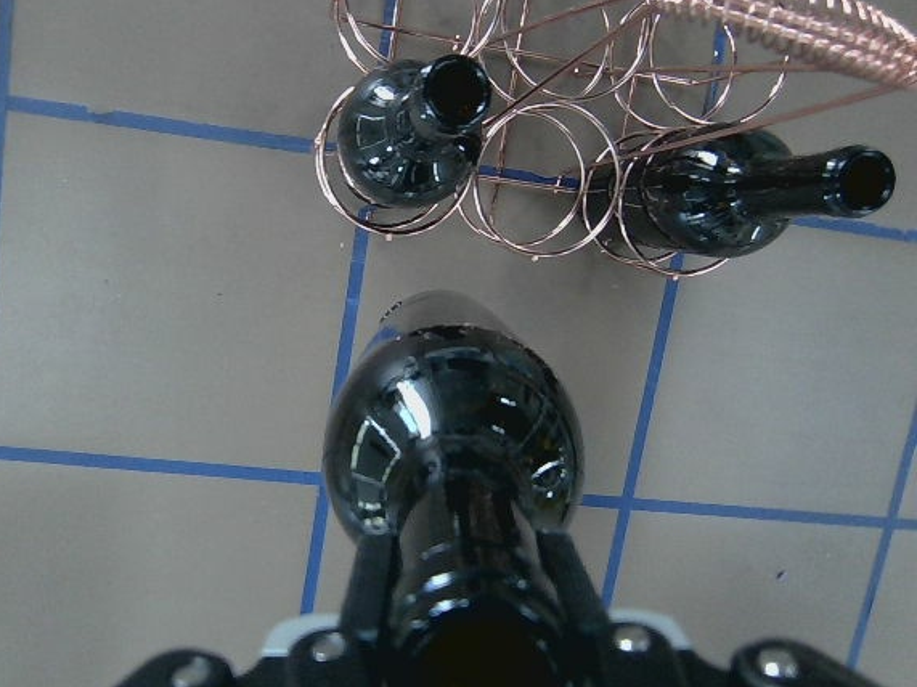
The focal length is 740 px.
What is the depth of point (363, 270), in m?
0.529
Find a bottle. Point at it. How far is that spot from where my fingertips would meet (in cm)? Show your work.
Where the fingertips would meet: at (462, 579), depth ≈ 16.0 cm
Bottle: at (411, 119), depth ≈ 28.7 cm
Forward = object depth − fingertip depth = 28.7 − 16.0 = 12.7 cm
Right of the fingertips ≈ -1.1 cm
Down from the fingertips ≈ -13.0 cm
Total distance = √(forward² + right² + down²) = √(12.7² + (-1.1)² + (-13.0)²) = 18.2 cm
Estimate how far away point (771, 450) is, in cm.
59.9
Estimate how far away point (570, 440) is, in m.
0.198
